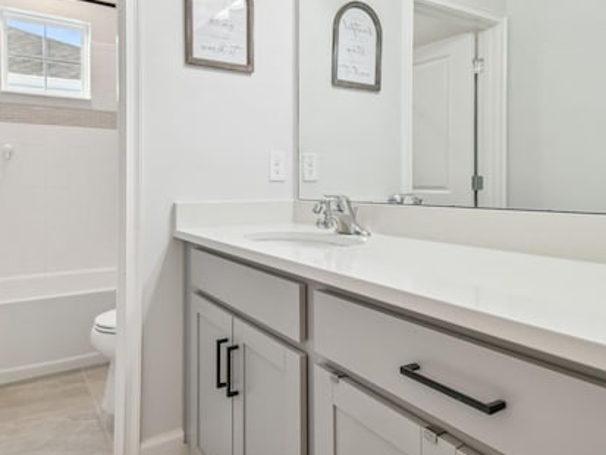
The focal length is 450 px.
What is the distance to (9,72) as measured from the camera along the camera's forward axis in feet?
8.80

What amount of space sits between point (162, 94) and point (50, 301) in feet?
4.94

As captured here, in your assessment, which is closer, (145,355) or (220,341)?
(220,341)

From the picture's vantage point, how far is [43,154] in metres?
2.80

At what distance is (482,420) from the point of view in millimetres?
635

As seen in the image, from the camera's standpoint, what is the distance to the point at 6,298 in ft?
8.85

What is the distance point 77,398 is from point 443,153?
2.01 meters

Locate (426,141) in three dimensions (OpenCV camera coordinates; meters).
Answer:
(0.37, -0.26, 1.39)

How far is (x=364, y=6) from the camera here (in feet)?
5.30

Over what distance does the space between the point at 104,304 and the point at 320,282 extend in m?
2.11

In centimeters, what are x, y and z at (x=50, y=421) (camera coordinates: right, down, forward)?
(-111, 85, 193)

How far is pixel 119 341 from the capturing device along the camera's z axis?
1557mm

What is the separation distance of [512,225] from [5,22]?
309cm

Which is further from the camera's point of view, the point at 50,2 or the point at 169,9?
the point at 50,2

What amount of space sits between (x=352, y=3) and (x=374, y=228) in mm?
853

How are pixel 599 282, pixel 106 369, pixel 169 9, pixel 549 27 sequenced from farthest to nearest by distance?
1. pixel 106 369
2. pixel 169 9
3. pixel 549 27
4. pixel 599 282

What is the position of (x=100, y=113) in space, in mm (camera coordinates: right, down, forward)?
(-1415, -793, 2990)

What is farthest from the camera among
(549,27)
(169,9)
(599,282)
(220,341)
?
(169,9)

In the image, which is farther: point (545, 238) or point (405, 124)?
point (405, 124)

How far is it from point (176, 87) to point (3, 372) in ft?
5.93

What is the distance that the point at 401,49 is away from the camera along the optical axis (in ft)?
4.78

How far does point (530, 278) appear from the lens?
823mm

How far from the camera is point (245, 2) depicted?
1.68 meters
